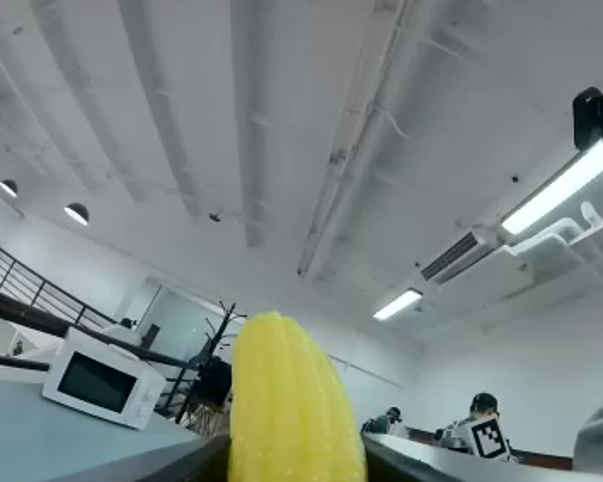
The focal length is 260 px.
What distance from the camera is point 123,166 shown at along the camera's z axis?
4.489 metres

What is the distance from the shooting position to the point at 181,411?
1.681m

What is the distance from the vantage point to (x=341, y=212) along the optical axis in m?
3.153

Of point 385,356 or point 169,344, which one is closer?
point 385,356

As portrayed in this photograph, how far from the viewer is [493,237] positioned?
1936mm

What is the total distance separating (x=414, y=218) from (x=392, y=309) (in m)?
1.318

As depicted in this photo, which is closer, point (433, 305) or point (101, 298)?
point (433, 305)

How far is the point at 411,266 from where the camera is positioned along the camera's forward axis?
11.577ft

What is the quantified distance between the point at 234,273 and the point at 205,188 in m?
1.686

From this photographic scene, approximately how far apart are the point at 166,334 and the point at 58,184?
485.5 centimetres

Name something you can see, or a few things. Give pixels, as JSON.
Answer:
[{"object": "cob", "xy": [293, 476]}]

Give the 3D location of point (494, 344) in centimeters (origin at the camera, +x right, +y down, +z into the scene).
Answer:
(267.1, 125.0, 288.1)

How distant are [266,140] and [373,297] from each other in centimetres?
323.0

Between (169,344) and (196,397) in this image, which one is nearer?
(196,397)

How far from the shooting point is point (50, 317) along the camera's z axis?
0.763 metres

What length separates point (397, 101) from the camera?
2072mm

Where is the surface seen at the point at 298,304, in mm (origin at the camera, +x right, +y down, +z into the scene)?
(-43, 1182, 4793)

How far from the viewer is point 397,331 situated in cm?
472.4
